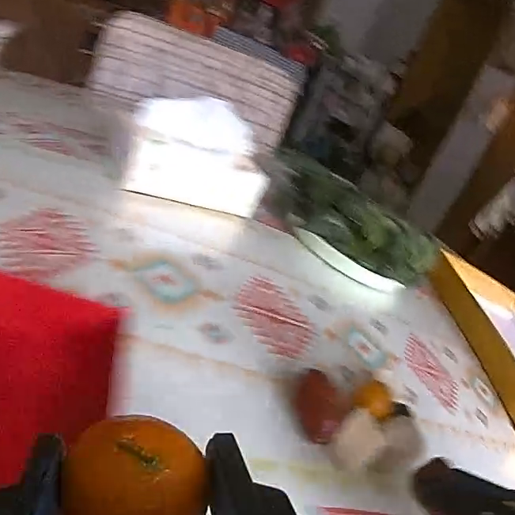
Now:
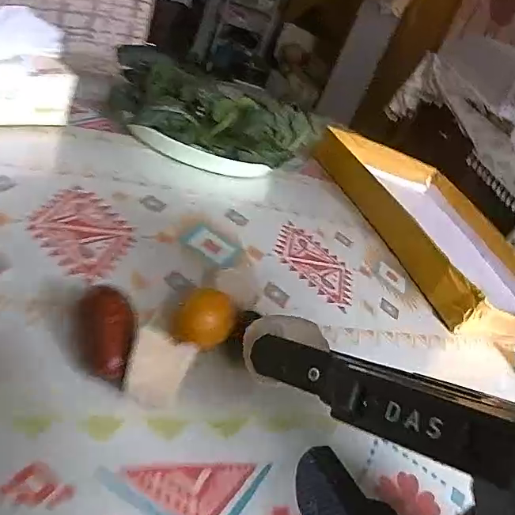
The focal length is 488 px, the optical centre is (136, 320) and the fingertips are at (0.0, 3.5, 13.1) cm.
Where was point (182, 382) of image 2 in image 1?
[369, 456]
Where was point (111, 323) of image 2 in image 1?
[325, 400]
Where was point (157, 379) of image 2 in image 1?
[351, 446]
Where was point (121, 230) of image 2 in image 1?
[301, 322]
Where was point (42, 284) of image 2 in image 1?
[256, 359]
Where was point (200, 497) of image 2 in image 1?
out of view
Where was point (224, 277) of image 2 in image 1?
[376, 375]
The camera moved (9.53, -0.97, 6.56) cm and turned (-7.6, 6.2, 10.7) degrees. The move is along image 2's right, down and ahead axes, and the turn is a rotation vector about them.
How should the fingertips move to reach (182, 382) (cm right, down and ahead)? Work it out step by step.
Same point in image 1: (369, 456)
Lens distortion: too large to triangulate
Depth by eye ≈ 24.2 cm
Right of the camera = (x - centre x) · depth / focal length = (182 - 136) · 24.2 / 488 = 2.3 cm
Down from the camera = (y - centre y) · depth / focal length = (382 - 320) · 24.2 / 488 = 3.1 cm
From the fingertips = (right, down, depth) - fingertips = (2.3, 3.1, 24.2) - (0.0, 3.5, 13.1) = (2.3, -0.4, 11.1) cm
Is that point where the fingertips would close? no
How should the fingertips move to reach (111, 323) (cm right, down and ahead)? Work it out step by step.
Same point in image 1: (325, 400)
Lens distortion: too large to triangulate
Depth by eye ≈ 21.8 cm
Right of the camera = (x - centre x) · depth / focal length = (111 - 136) · 21.8 / 488 = -1.1 cm
Down from the camera = (y - centre y) · depth / focal length = (323 - 320) · 21.8 / 488 = 0.1 cm
From the fingertips = (right, down, depth) - fingertips = (-1.1, 0.1, 21.8) - (0.0, 3.5, 13.1) = (-1.1, -3.4, 8.7) cm
Is that point where the fingertips would close? no
